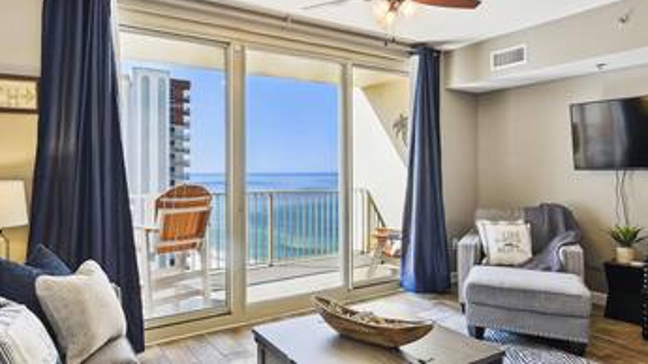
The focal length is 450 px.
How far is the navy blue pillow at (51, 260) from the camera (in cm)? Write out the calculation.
Endpoints: (32, 250), (72, 273)
Actual size ≈ 21.2 cm
Size in pixels = √((72 - 32)² + (273 - 250)²) = 46 px
Distance from the camera = focal length · actual size / size in pixels = 450 · 21.2 / 46 = 207.4 cm
